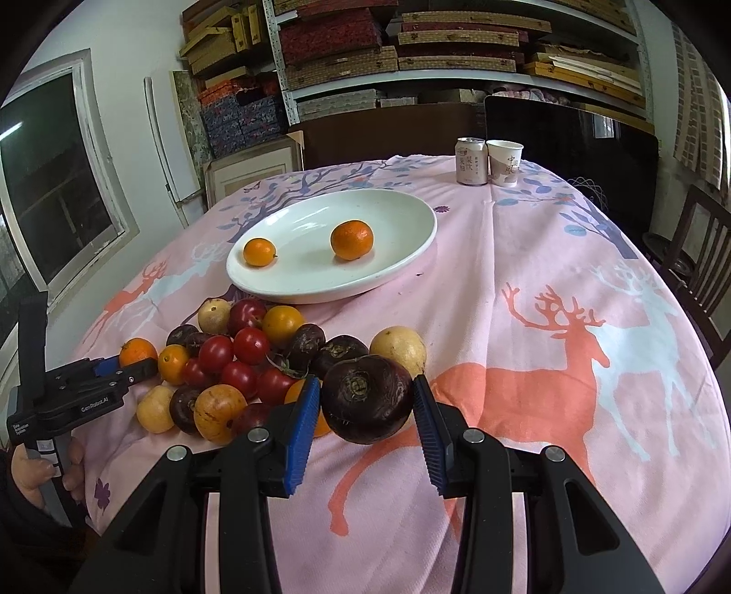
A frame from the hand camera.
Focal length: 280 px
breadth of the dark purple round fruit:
1.6 inches
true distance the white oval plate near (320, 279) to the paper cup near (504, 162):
15.9 inches
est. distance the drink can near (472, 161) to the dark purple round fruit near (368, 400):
19.6 inches
